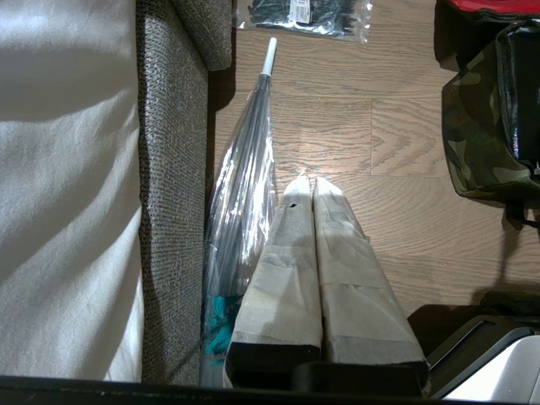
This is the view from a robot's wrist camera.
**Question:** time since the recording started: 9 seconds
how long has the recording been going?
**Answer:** 9 seconds

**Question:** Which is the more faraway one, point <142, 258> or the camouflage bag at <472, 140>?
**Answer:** the camouflage bag at <472, 140>

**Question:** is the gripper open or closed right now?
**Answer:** it looks closed, with its two fingers together.

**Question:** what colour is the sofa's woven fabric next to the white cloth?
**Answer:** grey

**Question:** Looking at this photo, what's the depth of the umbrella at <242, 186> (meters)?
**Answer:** around 0.600 m

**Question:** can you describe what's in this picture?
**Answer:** a gripper with beige-wrapped fingers is above a wood floor, with a long item in clear plastic beside a grey sofa and some bags on the right.

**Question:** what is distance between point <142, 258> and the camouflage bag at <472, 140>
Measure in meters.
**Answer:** around 0.499 m

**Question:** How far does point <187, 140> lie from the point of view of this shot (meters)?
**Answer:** around 0.407 m

